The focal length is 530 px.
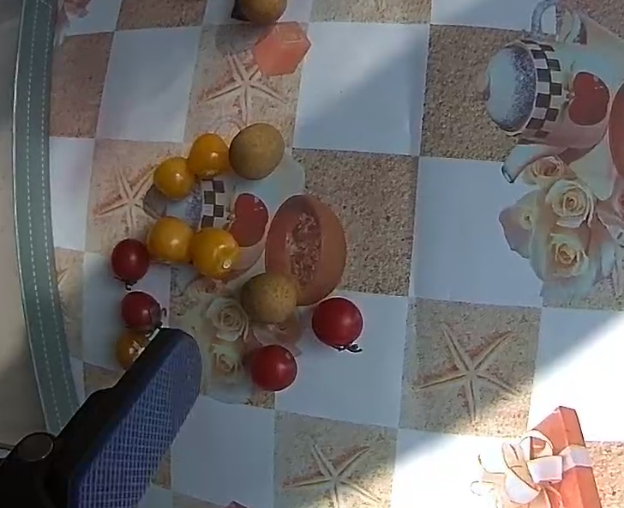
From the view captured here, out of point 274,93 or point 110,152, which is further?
point 110,152

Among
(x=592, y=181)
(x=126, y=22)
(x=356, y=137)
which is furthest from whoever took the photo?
(x=126, y=22)

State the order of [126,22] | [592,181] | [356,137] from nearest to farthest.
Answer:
[592,181]
[356,137]
[126,22]

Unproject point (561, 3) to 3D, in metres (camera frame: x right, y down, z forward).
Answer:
(0.120, -0.122, 0.216)

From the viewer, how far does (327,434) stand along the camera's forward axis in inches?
10.11

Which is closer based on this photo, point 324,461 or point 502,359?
point 502,359

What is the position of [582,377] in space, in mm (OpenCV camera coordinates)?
(124, 62, 221)

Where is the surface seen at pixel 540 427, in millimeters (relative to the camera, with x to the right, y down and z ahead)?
(105, 87, 227)

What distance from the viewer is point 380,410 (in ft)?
0.817

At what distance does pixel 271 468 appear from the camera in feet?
0.872

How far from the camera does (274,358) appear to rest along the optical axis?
0.246 metres

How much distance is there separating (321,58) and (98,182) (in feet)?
0.486

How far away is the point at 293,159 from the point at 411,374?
0.388 ft

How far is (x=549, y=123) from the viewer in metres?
0.221

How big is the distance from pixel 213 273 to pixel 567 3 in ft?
0.717

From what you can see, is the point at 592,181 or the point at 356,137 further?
the point at 356,137

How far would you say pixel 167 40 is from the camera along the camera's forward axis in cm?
27.6

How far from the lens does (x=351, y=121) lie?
0.812ft

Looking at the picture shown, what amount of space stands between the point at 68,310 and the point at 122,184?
87mm

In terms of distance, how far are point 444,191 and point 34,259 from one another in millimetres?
239

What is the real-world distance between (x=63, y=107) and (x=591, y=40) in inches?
12.10

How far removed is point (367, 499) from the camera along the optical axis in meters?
0.252

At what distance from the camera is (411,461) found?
9.66 inches
